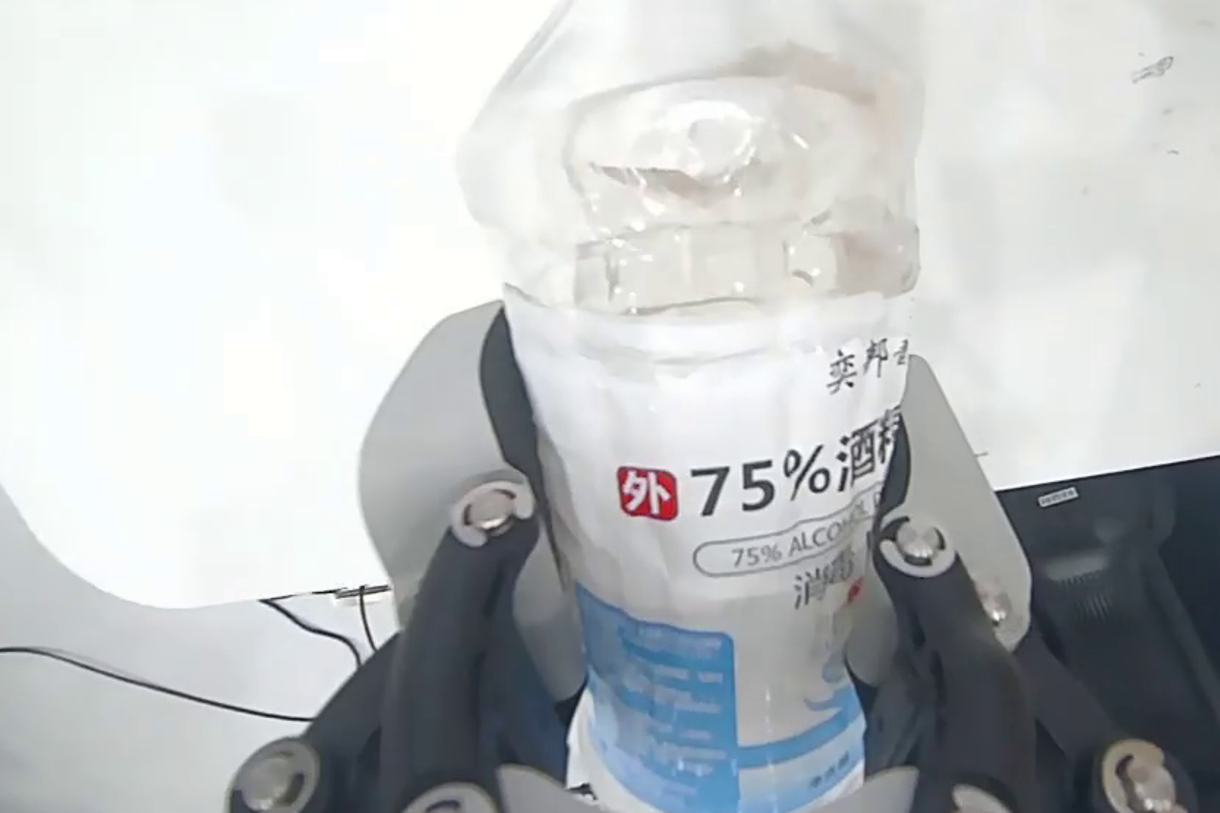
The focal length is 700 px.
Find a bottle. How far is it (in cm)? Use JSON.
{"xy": [690, 170], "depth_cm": 7.8}
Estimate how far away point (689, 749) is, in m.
0.11
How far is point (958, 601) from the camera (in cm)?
8.5
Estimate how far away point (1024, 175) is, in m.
0.22
